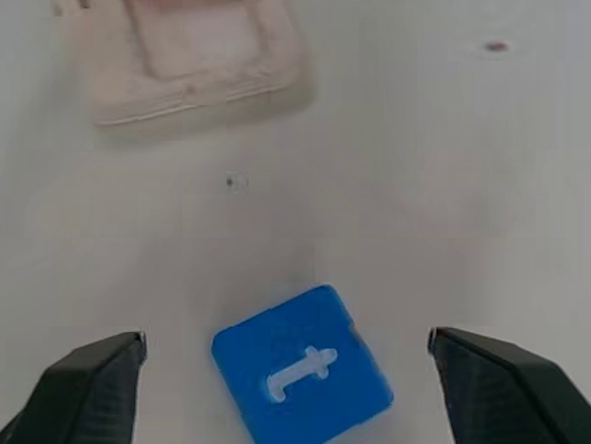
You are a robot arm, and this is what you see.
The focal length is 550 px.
Query: How wide is the blue block located at [303, 376] from the gripper's point of view?
Result: 31 mm
Query: Please tell me the depth of the blue block located at [303, 376] as seen from the camera.
Result: 119 mm
